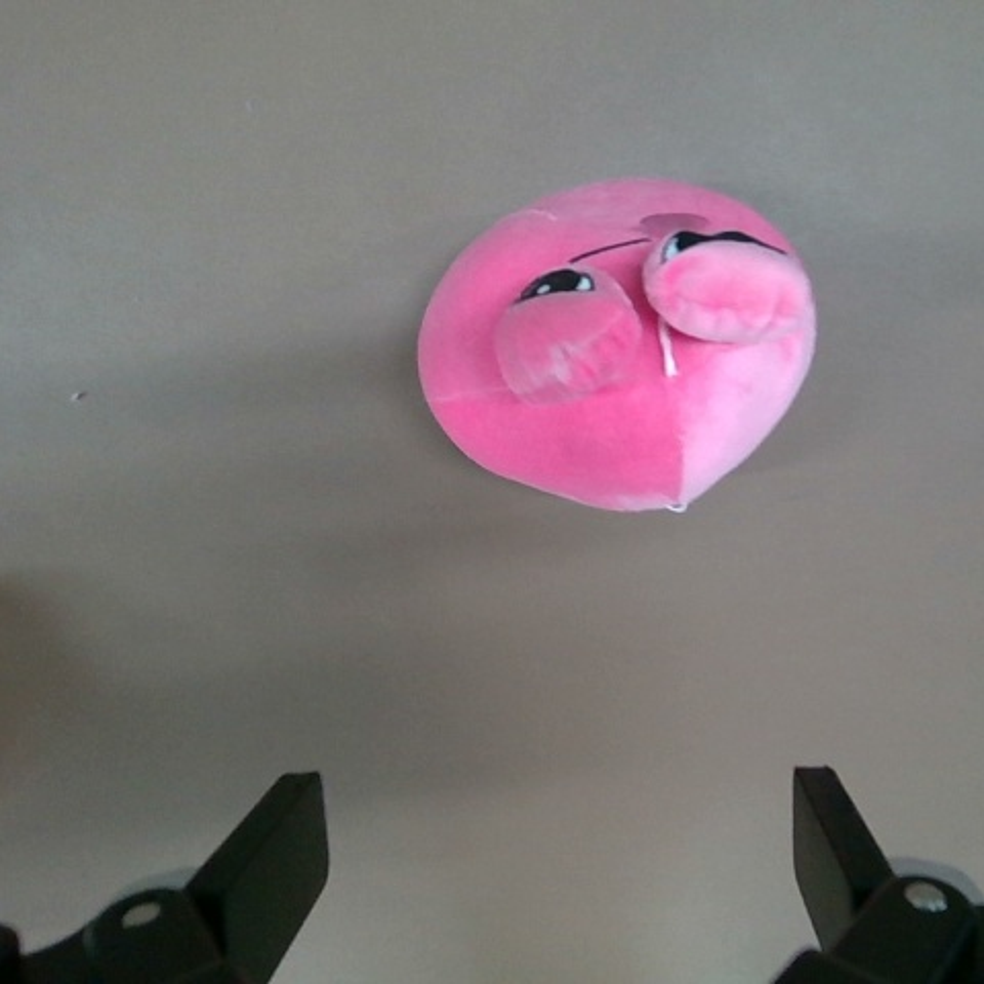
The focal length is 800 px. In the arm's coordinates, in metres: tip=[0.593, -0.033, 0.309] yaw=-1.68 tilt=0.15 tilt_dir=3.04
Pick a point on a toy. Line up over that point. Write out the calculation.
Toy: pixel (618, 339)
Going straight down, the gripper lands at: (583, 500)
Gap right in the picture ≈ 0.015 m
Gap up in the picture ≈ 0.082 m
Picture right, in the arm's axes = (cos(yaw), sin(yaw)) = (cos(-1.68), sin(-1.68)) = (-0.109, -0.994)
Picture up, in the arm's axes = (-sin(yaw), cos(yaw)) = (0.994, -0.109)
Move = gap right × picture right + gap up × picture up = 0.015 × (-0.109, -0.994) + 0.082 × (0.994, -0.109) = (0.080, -0.024) m
Target = tip + move = (0.593, -0.033) + (0.080, -0.024) = (0.673, -0.057) m
Length of the move = √(0.080² + (-0.024)²) = 0.084 m
Already lined up (within 0.02 m)? 0.084 ≥ 0.02, so no
